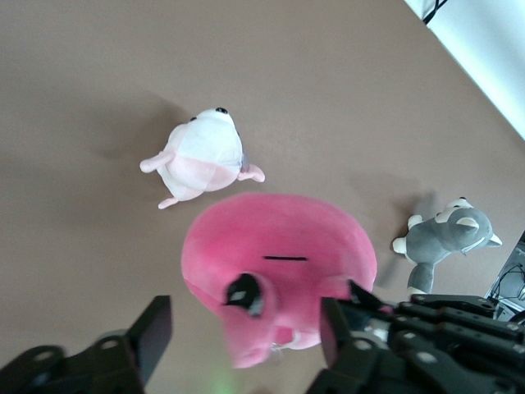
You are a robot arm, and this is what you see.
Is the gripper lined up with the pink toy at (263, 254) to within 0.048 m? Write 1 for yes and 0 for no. 1
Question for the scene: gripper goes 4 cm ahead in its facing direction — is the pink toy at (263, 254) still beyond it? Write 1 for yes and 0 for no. 1
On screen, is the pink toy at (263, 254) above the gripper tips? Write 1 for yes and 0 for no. 1
